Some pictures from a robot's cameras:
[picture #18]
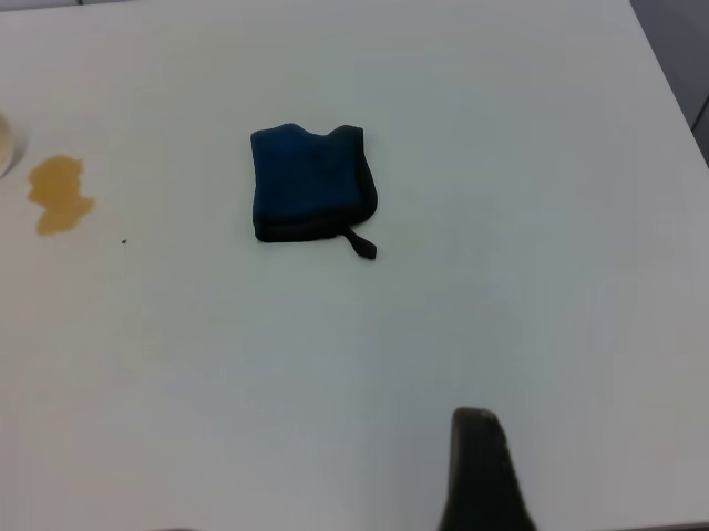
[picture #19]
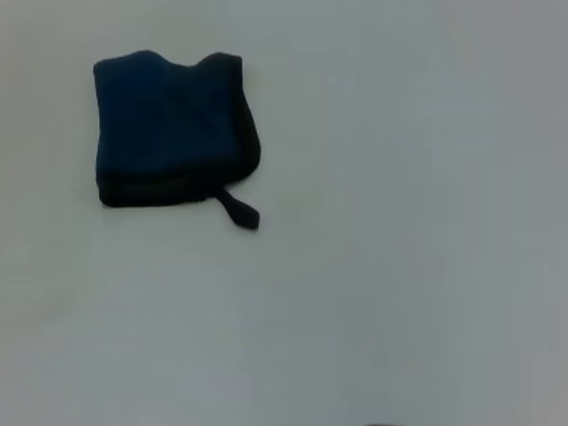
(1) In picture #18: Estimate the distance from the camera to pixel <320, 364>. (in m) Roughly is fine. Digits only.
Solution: 0.52
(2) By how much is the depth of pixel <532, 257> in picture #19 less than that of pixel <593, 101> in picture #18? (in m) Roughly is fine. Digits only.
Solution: 0.10
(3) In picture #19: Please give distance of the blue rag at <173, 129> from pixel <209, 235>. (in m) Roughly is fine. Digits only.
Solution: 0.08
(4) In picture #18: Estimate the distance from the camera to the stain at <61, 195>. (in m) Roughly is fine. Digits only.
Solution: 0.62
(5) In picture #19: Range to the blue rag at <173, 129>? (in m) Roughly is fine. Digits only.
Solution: 0.60
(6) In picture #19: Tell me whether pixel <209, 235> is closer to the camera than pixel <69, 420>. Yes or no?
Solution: No
